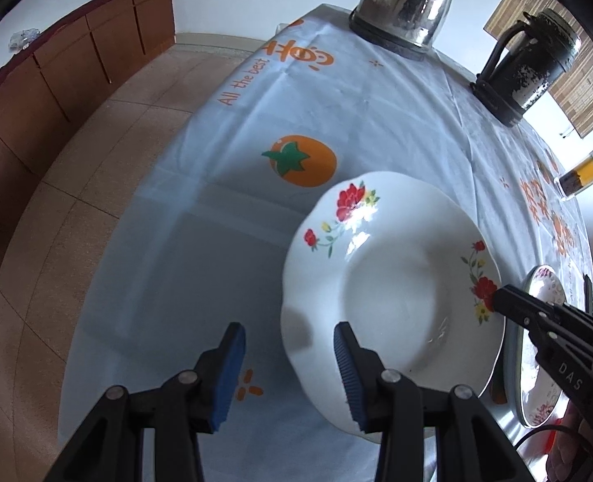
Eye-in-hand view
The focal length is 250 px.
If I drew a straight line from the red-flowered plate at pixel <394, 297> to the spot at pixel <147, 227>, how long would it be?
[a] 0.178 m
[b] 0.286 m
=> [a]
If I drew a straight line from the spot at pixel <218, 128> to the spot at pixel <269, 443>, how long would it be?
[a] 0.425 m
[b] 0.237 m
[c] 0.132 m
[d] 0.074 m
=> [b]
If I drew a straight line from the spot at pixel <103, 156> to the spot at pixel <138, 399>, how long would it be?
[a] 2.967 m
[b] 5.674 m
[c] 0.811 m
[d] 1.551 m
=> [d]
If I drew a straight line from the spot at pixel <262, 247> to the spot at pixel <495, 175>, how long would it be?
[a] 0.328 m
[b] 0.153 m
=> [a]
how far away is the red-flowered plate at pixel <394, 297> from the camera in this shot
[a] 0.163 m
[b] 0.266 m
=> [a]
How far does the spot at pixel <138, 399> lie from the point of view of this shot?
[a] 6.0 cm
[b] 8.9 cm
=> [a]
